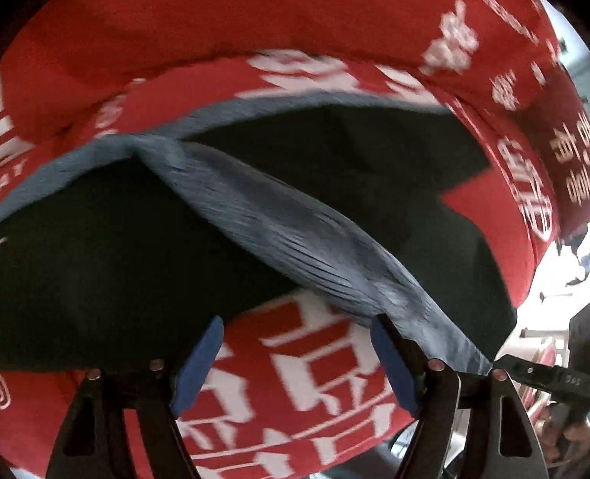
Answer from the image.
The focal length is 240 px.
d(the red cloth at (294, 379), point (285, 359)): 0.021 metres
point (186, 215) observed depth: 0.173 metres
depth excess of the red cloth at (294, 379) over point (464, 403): 0.120 metres
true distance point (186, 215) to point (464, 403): 0.205 metres
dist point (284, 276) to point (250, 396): 0.106 metres
